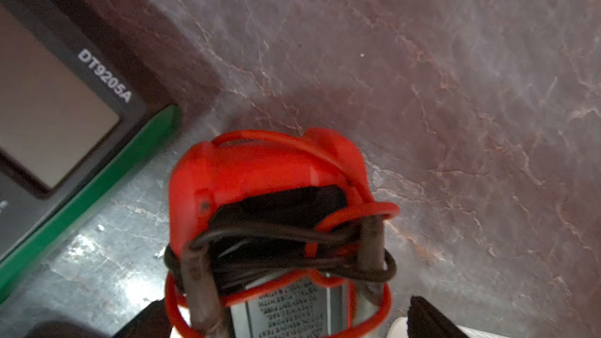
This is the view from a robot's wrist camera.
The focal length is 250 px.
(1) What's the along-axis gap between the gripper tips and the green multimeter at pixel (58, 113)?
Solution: 0.9 in
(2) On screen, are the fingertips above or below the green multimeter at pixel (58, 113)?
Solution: Below
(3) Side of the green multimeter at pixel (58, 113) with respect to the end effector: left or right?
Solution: Left
